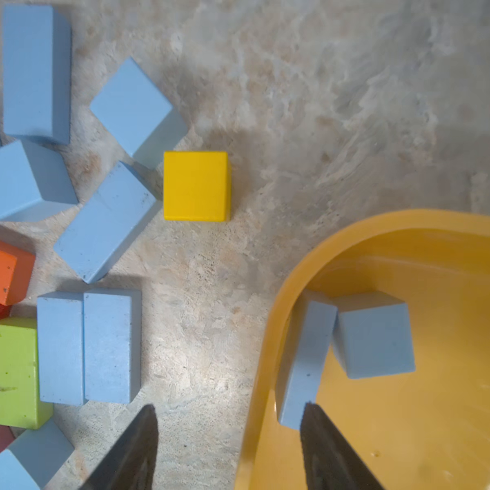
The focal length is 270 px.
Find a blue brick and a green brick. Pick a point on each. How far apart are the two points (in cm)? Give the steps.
Blue brick: pixel (123, 206), depth: about 15.0 cm
Green brick: pixel (19, 409), depth: about 16.9 cm
Offset in the image plane: about 13.3 cm
Depth offset = 16.9 - 15.0 = 1.9 cm
Total distance = sqrt(offset in the image plane^2 + depth offset^2) = sqrt(13.3^2 + 1.9^2) = 13.4 cm
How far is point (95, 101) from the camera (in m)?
0.13
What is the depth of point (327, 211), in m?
0.15
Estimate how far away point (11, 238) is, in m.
0.17
